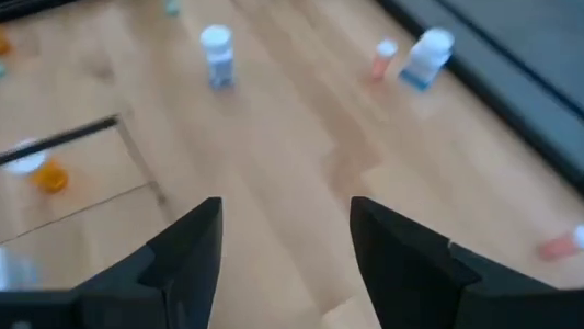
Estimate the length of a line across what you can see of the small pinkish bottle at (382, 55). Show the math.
Real span ≈ 6.1 cm
Endpoints: (372, 76), (390, 40)
Span in the image = √((390 − 372)² + (76 − 40)²) = 40 px
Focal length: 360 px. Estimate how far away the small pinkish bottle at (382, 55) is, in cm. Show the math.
Distance = focal length × real span / span in the image = 360 × 6.1 / 40 = 54.9 cm
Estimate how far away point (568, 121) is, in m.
1.547
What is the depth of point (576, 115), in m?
1.562
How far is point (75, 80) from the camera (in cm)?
55.9
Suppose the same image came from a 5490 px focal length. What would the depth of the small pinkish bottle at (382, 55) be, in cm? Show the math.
Distance = focal length × real span / span in the image = 5490 × 6.1 / 40 = 837.2 cm
